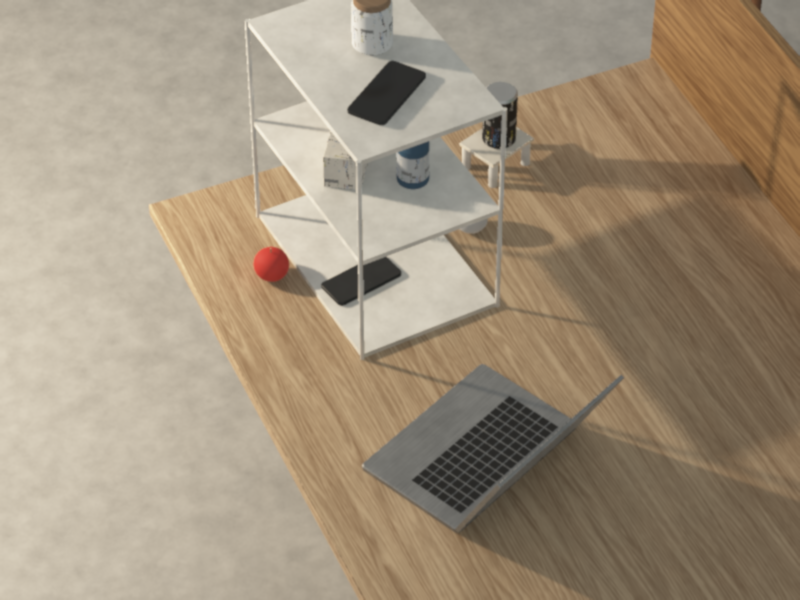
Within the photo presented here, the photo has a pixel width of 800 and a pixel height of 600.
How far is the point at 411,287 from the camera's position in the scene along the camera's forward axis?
4.511 meters

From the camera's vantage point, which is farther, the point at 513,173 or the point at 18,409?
the point at 18,409

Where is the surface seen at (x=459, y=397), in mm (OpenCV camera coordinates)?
(106, 173, 4313)

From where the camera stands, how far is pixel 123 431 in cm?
546.6

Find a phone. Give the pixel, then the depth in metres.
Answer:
(386, 93), 4.171 metres

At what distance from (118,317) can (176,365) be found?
0.214 m

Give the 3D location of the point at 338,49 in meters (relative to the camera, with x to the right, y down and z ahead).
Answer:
(-0.108, -0.440, 4.268)

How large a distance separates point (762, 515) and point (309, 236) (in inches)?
41.01

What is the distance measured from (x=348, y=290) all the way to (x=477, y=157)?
41.0 centimetres

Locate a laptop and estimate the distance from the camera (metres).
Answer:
(472, 446), 4.229 metres

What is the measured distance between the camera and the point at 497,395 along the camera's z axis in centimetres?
431.6

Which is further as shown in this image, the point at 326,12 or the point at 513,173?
the point at 513,173

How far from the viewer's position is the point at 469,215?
14.132 feet

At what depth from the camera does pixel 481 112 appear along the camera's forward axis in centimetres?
414.8

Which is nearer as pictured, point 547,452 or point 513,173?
point 547,452

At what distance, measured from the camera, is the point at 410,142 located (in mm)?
4093

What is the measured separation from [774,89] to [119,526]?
5.714 ft

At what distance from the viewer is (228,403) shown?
552.6 cm

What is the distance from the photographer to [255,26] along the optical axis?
14.153ft
